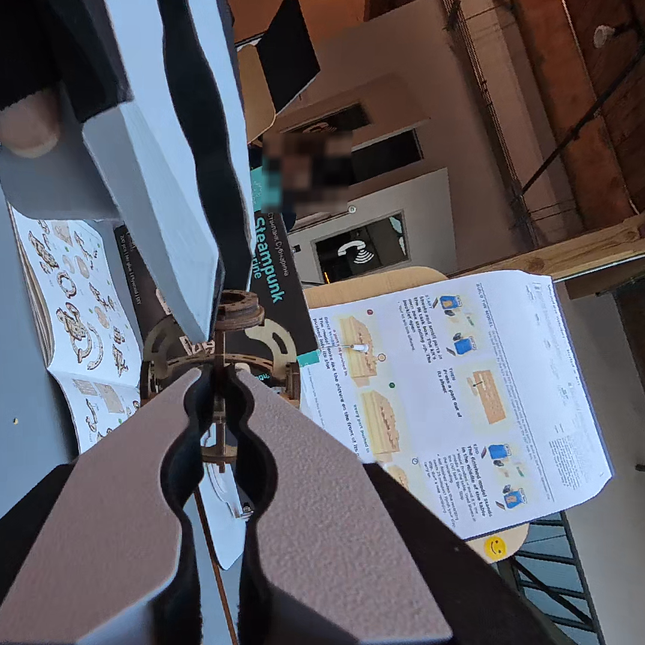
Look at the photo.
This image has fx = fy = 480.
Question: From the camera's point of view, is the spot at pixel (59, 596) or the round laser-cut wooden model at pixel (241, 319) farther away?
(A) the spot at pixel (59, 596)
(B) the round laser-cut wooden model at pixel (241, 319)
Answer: (B) the round laser-cut wooden model at pixel (241, 319)

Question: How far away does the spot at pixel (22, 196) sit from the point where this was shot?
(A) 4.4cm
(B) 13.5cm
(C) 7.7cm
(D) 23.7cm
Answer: (B) 13.5cm

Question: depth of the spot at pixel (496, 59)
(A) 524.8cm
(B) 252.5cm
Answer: (A) 524.8cm

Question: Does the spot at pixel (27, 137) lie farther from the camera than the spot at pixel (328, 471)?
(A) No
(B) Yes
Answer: (B) Yes

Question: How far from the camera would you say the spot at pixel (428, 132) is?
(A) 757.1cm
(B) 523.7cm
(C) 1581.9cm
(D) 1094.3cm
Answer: (B) 523.7cm

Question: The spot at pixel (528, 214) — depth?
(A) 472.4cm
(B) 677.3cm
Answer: (A) 472.4cm

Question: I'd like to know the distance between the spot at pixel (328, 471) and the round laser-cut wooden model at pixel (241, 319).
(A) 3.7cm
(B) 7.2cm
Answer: (B) 7.2cm

